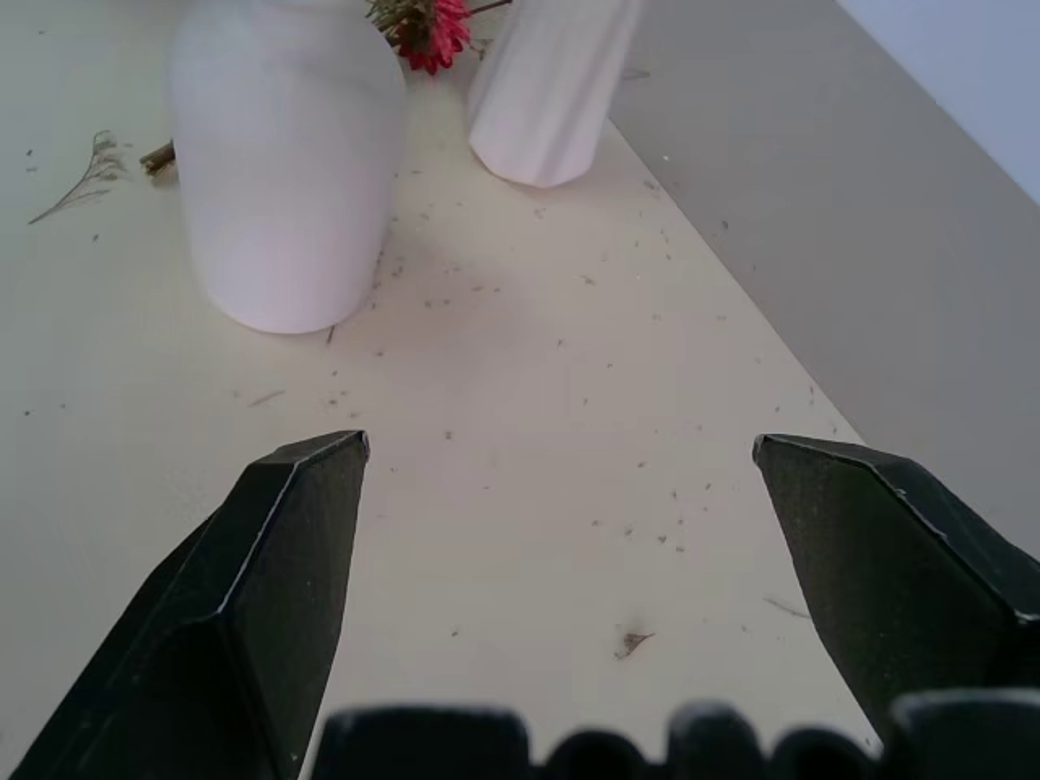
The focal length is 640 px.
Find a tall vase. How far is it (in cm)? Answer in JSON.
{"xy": [286, 88], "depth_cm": 18.9}
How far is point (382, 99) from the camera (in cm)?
21.2
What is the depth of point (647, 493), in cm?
30.8
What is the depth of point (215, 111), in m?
0.20
